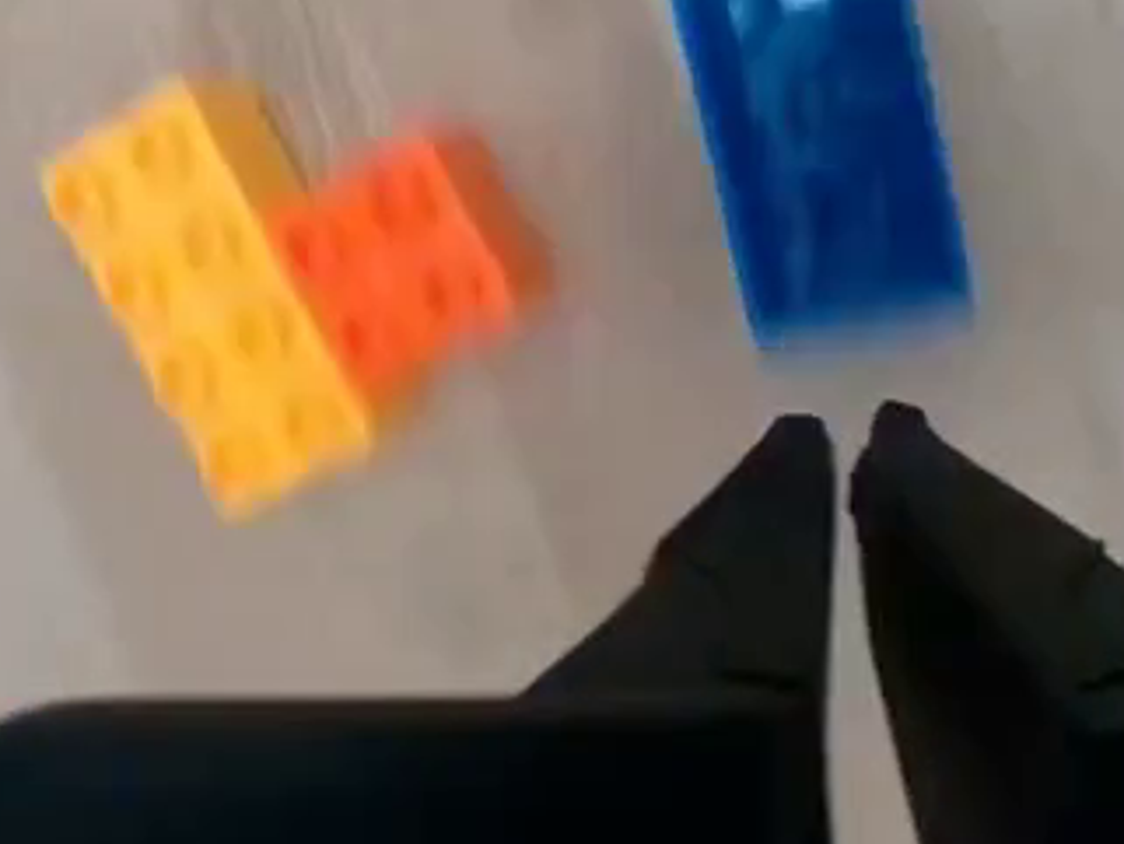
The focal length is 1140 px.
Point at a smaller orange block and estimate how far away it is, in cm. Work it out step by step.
Location: (411, 260)
Edges: (320, 319), (512, 197)
Size in the image = sqrt((512 - 320)**2 + (319 - 197)**2) = 227 px
Physical size ~ 3.5 cm
Distance = focal length * physical size / size in the image = 1140 * 3.5 / 227 = 17.6 cm
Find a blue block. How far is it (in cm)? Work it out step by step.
Location: (814, 78)
Edges: (703, 118), (926, 72)
Size in the image = sqrt((926 - 703)**2 + (118 - 72)**2) = 228 px
Physical size ~ 3.0 cm
Distance = focal length * physical size / size in the image = 1140 * 3.0 / 228 = 15.0 cm
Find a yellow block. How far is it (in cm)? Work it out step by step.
Location: (208, 344)
Edges: (128, 109), (326, 460)
Size in the image = sqrt((326 - 128)**2 + (460 - 109)**2) = 403 px
Physical size ~ 6.2 cm
Distance = focal length * physical size / size in the image = 1140 * 6.2 / 403 = 17.5 cm
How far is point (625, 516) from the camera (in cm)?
19.3
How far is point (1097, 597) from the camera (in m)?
0.071
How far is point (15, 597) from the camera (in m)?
0.222
